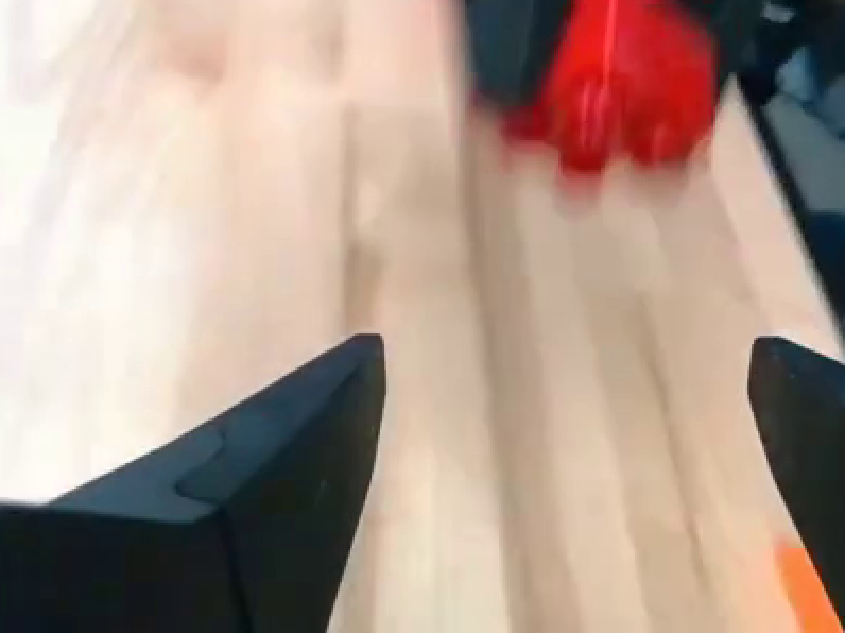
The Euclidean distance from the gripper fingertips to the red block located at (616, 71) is 4.8 cm.
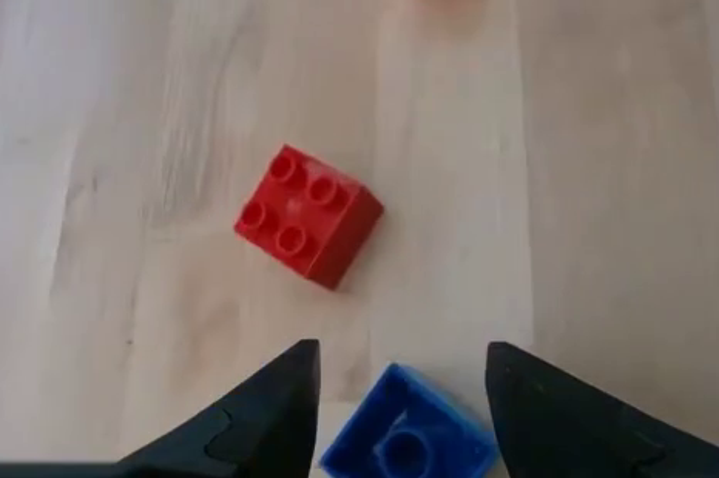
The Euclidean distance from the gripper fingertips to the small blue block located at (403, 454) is 2.9 cm.
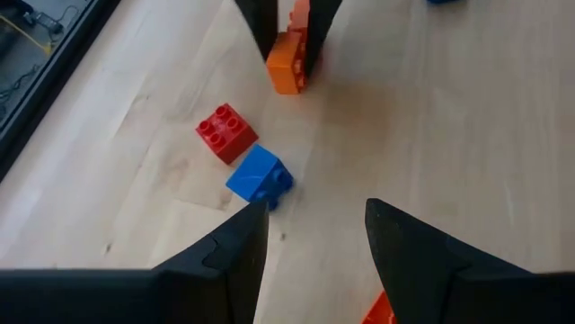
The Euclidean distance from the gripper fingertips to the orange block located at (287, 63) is 12.6 cm.
